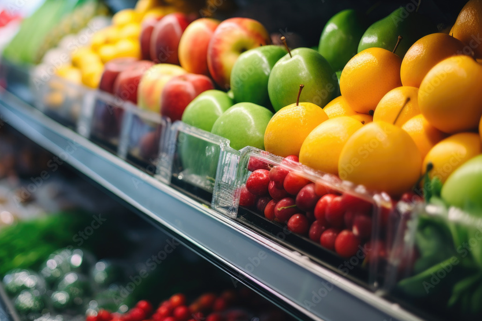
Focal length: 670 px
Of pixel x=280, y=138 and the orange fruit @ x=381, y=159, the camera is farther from pixel x=280, y=138.
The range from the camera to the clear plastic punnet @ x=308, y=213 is 24.6 inches.
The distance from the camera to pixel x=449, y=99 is 23.2 inches.
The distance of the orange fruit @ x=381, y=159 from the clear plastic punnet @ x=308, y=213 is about 3.3 inches.
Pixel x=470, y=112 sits 23.2 inches from the camera.
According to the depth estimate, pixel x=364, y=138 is 23.9 inches from the camera.
